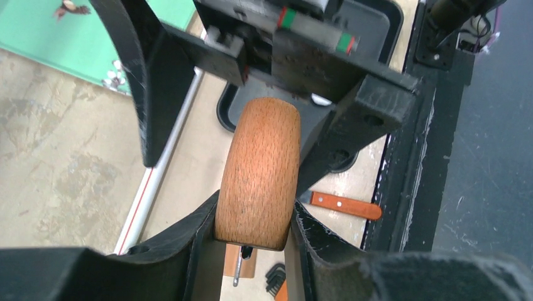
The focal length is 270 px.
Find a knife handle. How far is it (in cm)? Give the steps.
Position in the image: (354, 207)
Edges: (312, 196), (381, 214)
Apparent size = sqrt((381 - 312)**2 + (214 - 196)**2) = 71 px
Physical size ~ 11.4 cm
Distance = focal length * physical size / apparent size = 270 * 11.4 / 71 = 43.4 cm
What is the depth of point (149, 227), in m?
0.41
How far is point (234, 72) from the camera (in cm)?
14.3
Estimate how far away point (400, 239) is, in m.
0.44
